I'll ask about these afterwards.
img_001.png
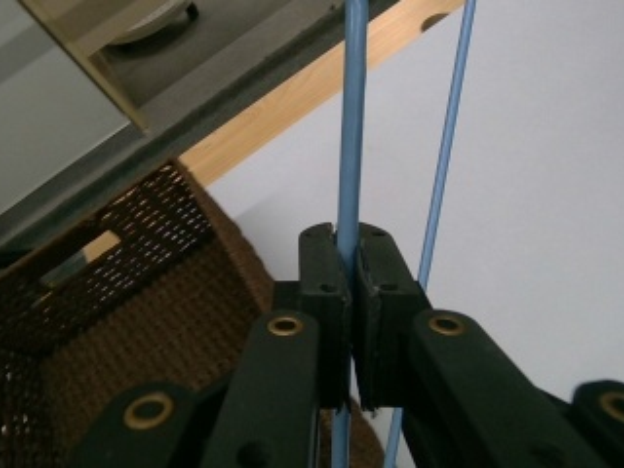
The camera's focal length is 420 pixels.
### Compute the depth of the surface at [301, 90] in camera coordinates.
approximately 1.8 feet

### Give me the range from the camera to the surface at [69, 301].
approximately 1.4 feet

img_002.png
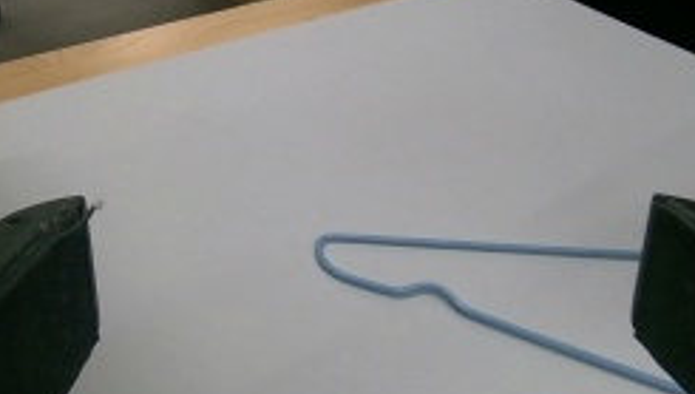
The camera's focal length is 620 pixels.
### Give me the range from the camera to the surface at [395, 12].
approximately 2.0 feet

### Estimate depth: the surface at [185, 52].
approximately 1.6 feet

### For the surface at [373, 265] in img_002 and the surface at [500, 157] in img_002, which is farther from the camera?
the surface at [500, 157] in img_002

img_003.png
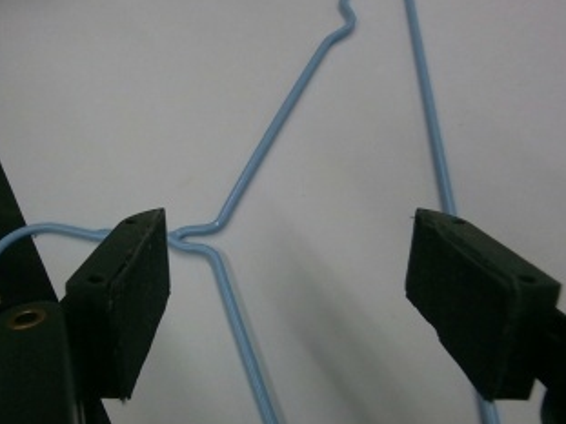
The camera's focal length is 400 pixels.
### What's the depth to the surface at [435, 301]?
approximately 0.3 feet

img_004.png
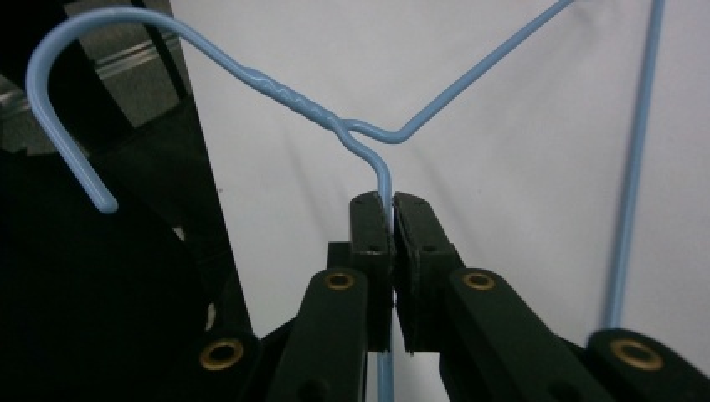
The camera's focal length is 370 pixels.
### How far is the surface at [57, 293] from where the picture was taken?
approximately 0.6 feet

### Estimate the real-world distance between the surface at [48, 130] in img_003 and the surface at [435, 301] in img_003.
approximately 0.6 feet

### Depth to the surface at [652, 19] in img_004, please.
approximately 0.6 feet

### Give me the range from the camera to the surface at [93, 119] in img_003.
approximately 0.7 feet

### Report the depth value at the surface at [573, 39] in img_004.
approximately 0.6 feet

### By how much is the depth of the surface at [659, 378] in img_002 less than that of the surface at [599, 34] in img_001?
0.5 feet

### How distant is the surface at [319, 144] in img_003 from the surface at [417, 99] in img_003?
approximately 0.2 feet

